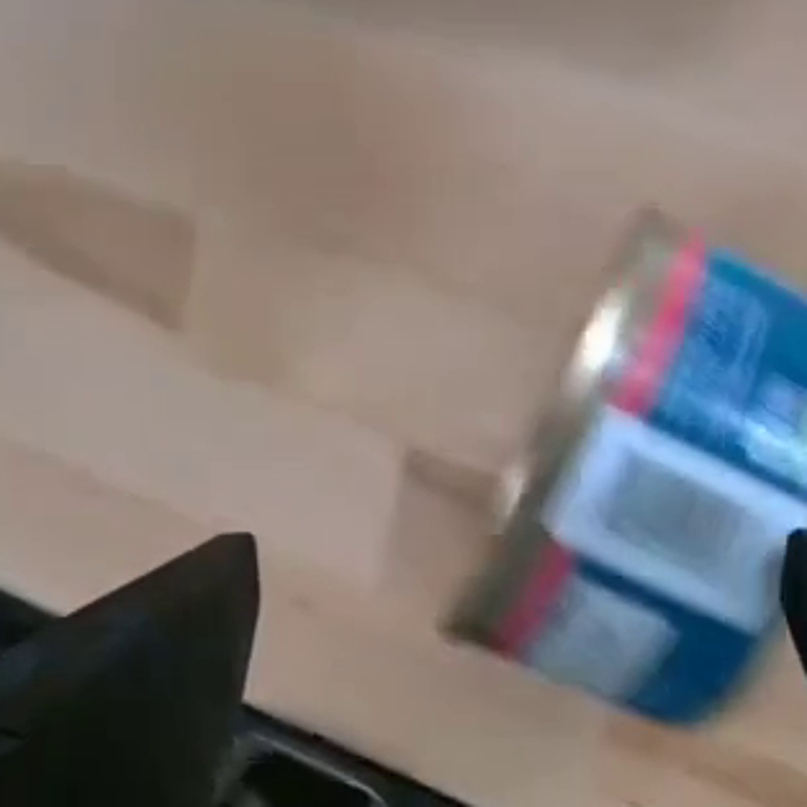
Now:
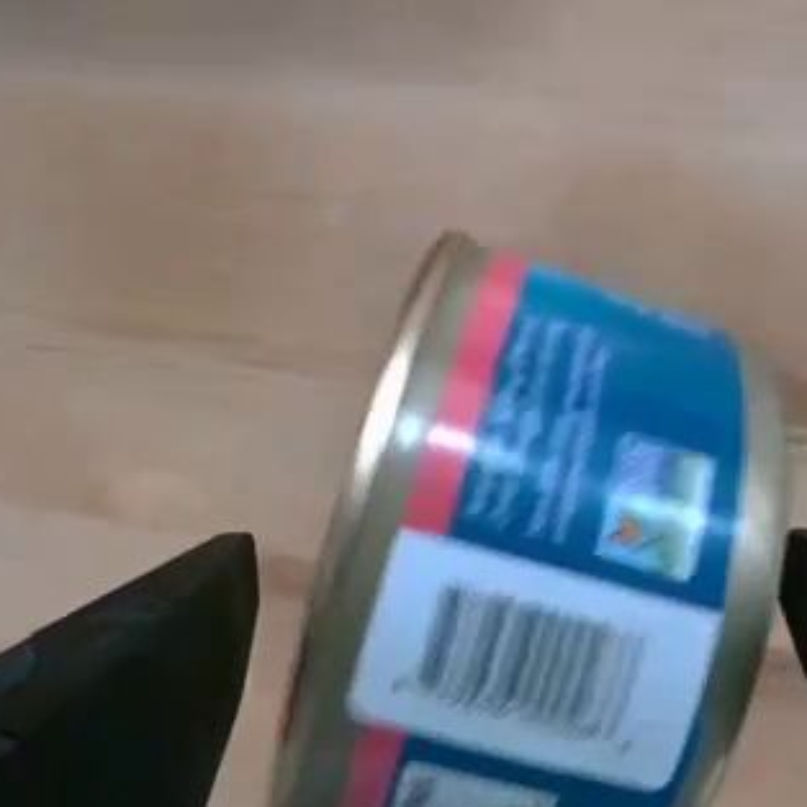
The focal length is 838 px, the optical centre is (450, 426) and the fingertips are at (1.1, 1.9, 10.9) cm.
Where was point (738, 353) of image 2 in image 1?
out of view
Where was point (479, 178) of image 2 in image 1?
[660, 170]
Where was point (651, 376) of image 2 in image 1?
[798, 345]
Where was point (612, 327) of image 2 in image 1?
[775, 304]
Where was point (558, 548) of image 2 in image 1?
[722, 448]
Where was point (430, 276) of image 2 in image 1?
[638, 240]
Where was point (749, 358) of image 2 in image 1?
out of view
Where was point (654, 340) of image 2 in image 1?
[803, 319]
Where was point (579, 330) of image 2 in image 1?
[750, 301]
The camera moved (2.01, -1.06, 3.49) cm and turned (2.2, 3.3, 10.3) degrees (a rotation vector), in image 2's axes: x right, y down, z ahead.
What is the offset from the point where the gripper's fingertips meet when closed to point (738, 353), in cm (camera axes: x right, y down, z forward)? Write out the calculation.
In image 1: out of view, so can't triangulate
Estimated depth ~ 10.2 cm
Right of the camera = (x - centre x) * depth / focal length = (738 - 450) * 10.2 / 838 = 3.5 cm
Down from the camera = (y - centre y) * depth / focal length = (353 - 426) * 10.2 / 838 = -0.9 cm
Offset = (right, down, depth) - fingertips = (3.5, -0.9, 10.2) - (1.1, 1.9, 10.9) = (2.4, -2.8, -0.7) cm
If I closed now, would that point be between the fingertips? no
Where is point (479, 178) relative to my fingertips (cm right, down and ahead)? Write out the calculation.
In image 1: (660, 170)
Lens distortion: small
Corrected for the turn = (660, 170) rotated by (-2.2, -3.3, -10.3) degrees = (563, 179)
Parallax in x = 563 - 479 = 84 px
Pixels from centre = 563 - 450 = 113 px
Depth = (focal length * move right - pixels from centre * move ahead) / parallax = (838 * 2.01 - 113 * 3.49) / 84 = (1684.38 - 394.37) / 84 = 1290.01 / 84 = 15.4 cm
Right of the camera = (x - centre x) * depth / focal length = (479 - 450) * 15.4 / 838 = 0.5 cm
Down from the camera = (y - centre y) * depth / focal length = (178 - 426) * 15.4 / 838 = -4.6 cm
Offset = (right, down, depth) - fingertips = (0.5, -4.6, 15.4) - (1.1, 1.9, 10.9) = (-0.6, -6.5, 4.5) cm
If I closed now, would that point be between the fingertips? no
